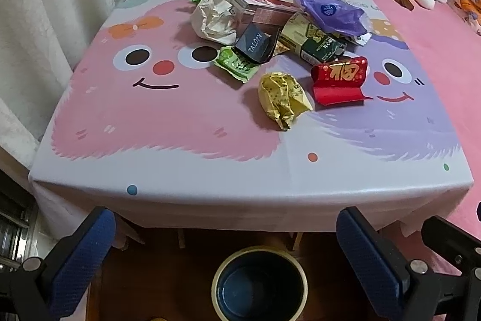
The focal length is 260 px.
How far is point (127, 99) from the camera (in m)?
0.354
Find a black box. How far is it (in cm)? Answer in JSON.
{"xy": [254, 45], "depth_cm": 37.9}
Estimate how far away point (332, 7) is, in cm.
36.0
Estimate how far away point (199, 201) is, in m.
0.279
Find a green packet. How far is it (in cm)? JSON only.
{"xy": [235, 64], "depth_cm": 37.1}
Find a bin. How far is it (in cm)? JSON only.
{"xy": [259, 288], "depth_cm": 75.1}
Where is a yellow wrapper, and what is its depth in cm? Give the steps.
Location: (282, 98)
Edge pixels: (264, 111), (299, 84)
Span in pixels = sqrt((299 - 264)^2 + (111 - 84)^2) = 44 px
Real span ≈ 5.6 cm
Distance = focal length * real span / span in pixels = 260 * 5.6 / 44 = 33.1 cm
